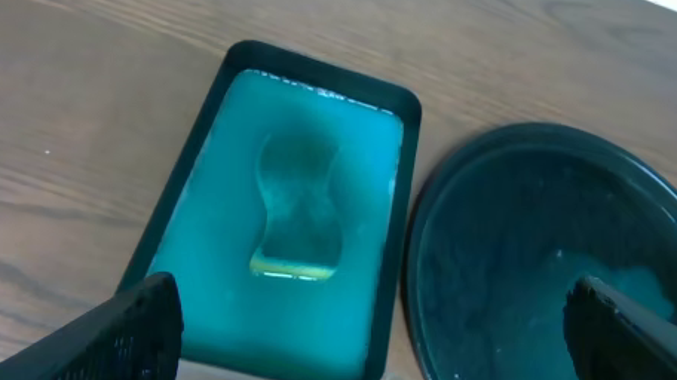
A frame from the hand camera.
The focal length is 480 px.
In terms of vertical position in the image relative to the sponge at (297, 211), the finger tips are further down.
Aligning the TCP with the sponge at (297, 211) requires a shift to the left.
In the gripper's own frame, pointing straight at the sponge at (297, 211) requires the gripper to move down.
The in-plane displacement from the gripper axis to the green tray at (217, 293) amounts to 0.120 m to the left and 0.201 m down.
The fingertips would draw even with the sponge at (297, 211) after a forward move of 0.263 m.
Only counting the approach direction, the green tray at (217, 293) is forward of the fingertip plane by 0.203 m.
